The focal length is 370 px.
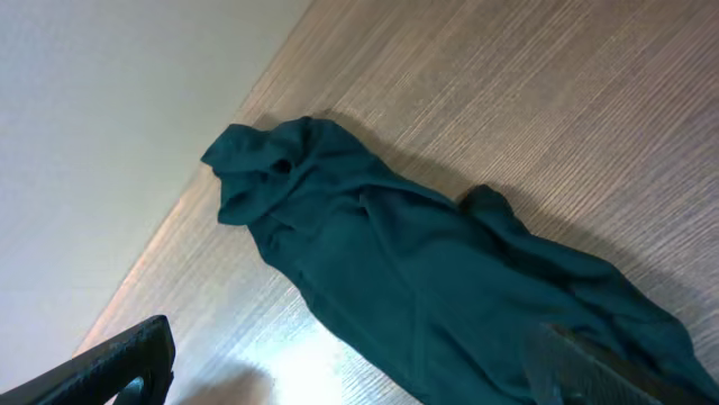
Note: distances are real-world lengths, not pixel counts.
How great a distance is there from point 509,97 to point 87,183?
1.540 feet

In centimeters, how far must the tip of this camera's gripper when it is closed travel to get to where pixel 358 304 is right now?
22.2

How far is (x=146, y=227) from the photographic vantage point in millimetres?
530

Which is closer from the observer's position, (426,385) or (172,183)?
(426,385)

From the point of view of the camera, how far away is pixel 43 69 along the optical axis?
0.33 m

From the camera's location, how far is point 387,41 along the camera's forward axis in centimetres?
38.1

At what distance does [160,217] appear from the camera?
0.53 metres

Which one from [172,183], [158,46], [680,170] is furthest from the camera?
[172,183]

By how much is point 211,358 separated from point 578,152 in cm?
44.0

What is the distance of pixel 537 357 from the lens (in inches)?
3.49

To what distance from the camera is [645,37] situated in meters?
0.26

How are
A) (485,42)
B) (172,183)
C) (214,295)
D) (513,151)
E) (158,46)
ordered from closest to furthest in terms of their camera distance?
(513,151) < (485,42) < (158,46) < (214,295) < (172,183)

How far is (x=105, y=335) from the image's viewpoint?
1.868ft

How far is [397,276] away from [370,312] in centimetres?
3.9

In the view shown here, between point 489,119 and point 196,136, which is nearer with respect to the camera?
point 489,119

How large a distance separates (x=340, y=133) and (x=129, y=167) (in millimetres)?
280

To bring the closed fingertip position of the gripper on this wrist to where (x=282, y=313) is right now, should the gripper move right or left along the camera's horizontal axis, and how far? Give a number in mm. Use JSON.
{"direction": "left", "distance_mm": 79}

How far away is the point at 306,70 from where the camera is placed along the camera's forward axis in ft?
1.43

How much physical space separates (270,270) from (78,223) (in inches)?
10.35

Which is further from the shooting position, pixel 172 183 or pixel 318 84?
pixel 172 183

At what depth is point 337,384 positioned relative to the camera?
342 millimetres

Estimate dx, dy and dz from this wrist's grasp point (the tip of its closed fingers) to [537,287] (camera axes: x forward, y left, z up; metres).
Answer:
(0.148, -0.122, -0.023)

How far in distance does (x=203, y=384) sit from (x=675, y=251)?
1.564ft

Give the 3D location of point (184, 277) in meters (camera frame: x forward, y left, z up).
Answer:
(0.488, 0.230, -0.102)

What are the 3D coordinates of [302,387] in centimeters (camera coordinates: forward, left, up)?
(36.2, 5.3, -18.5)

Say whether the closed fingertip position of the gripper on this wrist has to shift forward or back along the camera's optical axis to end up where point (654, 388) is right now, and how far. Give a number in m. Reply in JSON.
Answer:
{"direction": "back", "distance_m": 0.035}

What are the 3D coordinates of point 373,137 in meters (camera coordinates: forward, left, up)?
(0.367, -0.018, 0.064)
